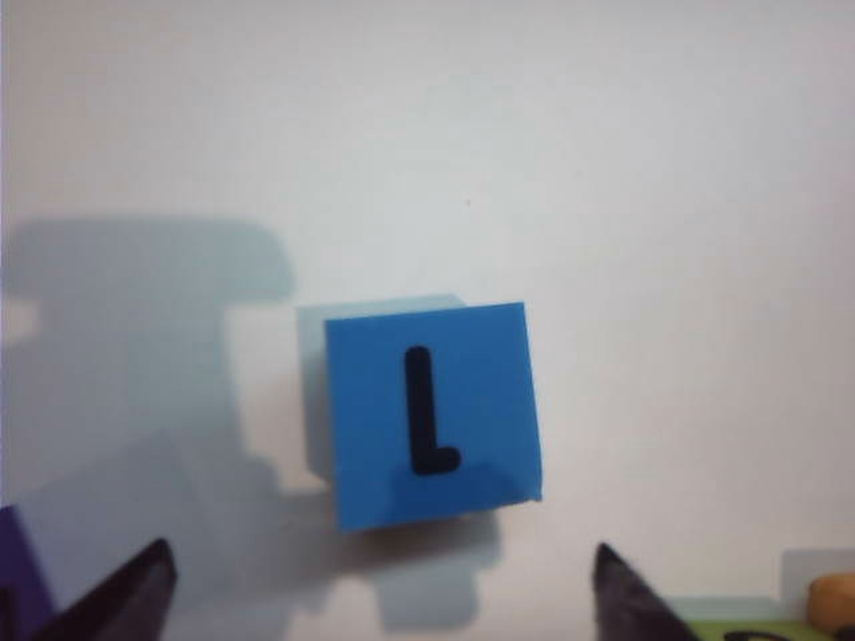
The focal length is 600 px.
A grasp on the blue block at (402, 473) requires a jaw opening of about 49 millimeters.
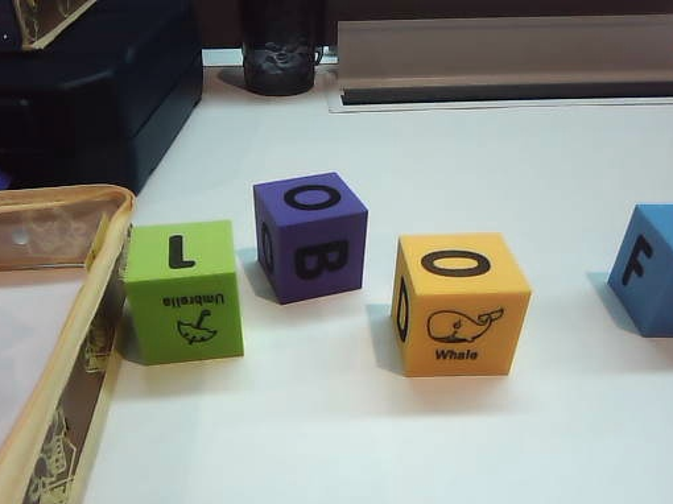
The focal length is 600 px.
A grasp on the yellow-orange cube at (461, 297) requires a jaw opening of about 66 millimeters.
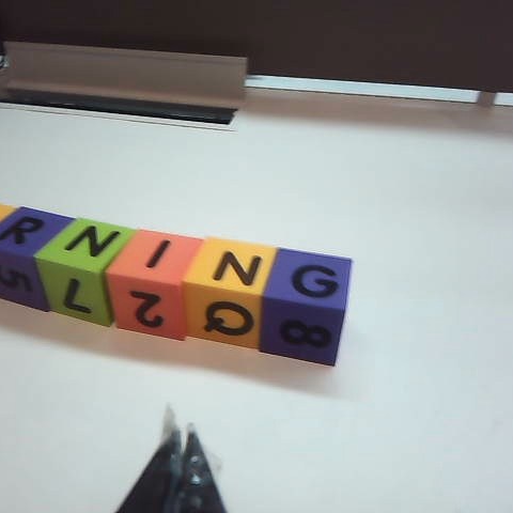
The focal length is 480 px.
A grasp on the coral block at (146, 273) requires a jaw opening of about 51 millimeters.
